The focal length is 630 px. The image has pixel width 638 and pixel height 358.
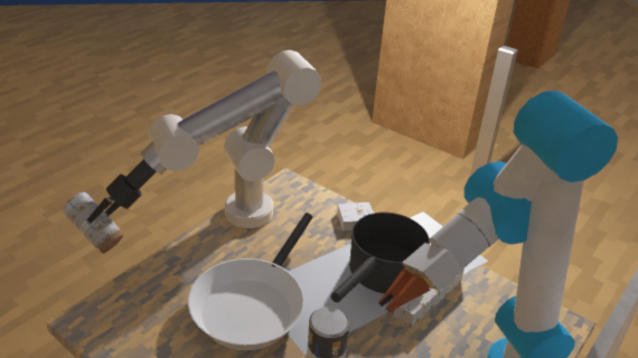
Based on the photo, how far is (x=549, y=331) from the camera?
3.754 feet

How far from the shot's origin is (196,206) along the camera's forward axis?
2.60 metres

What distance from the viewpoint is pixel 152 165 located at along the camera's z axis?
54.42 inches

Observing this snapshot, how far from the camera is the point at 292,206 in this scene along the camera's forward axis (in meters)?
1.65

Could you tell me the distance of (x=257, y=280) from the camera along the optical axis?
141.0cm

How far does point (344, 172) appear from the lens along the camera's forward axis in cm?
286.8

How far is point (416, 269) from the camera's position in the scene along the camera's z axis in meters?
1.01

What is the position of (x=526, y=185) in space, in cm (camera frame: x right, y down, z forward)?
(30.5, 0.8, 97.7)

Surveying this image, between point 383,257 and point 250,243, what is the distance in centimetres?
31.4

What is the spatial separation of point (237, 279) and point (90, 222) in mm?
353

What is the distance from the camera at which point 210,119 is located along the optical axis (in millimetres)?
1389

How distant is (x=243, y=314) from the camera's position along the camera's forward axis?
1329 mm

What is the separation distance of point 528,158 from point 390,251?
0.62 metres

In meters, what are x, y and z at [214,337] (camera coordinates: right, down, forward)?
(-0.202, 0.305, 1.223)

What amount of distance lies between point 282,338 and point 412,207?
1.49 m

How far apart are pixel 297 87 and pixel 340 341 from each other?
550 millimetres

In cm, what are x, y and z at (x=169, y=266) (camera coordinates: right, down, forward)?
(-34.2, 20.2, 143.3)
